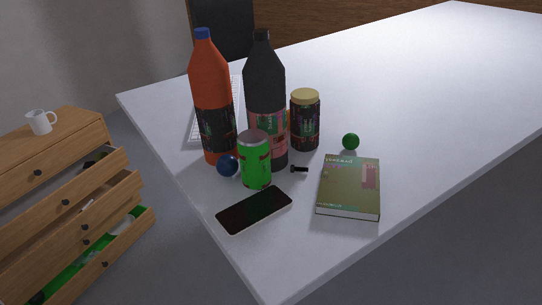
<question>Estimate how far the ball @ [227, 165] lies from the bottle @ [267, 97] in the physical scene. Use cm.</question>
<answer>~18.1 centimeters.</answer>
<question>How far from the camera would you say the bottle @ [267, 97] is, in cm?</question>
<answer>~68.0 centimeters.</answer>
<question>the surface at [253, 66] further from lens than the surface at [172, 301]</question>
<answer>No.</answer>
<question>From the camera, how far is the ball @ [227, 165], in cm?</question>
<answer>~75.5 centimeters.</answer>
<question>Assess if the surface at [340, 196] is at a larger distance from the camera than the surface at [89, 230].</question>
<answer>No.</answer>
<question>Depth reading at the surface at [330, 55], in cm?</question>
<answer>~139.2 centimeters.</answer>
<question>i need the depth for the surface at [282, 111]
Use cm.</question>
<answer>~71.9 centimeters.</answer>
